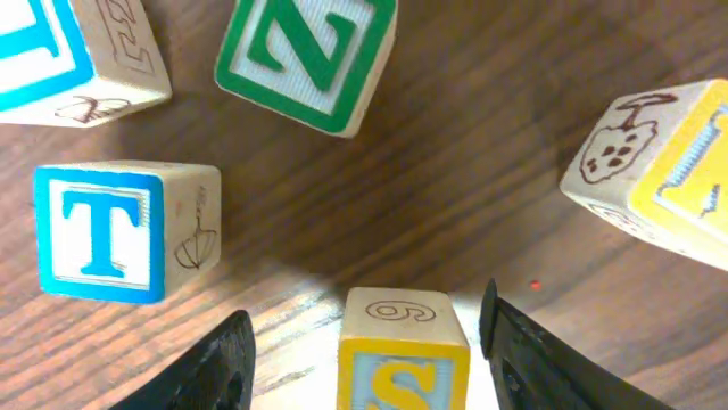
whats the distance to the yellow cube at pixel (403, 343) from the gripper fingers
Distance is 0.7 in.

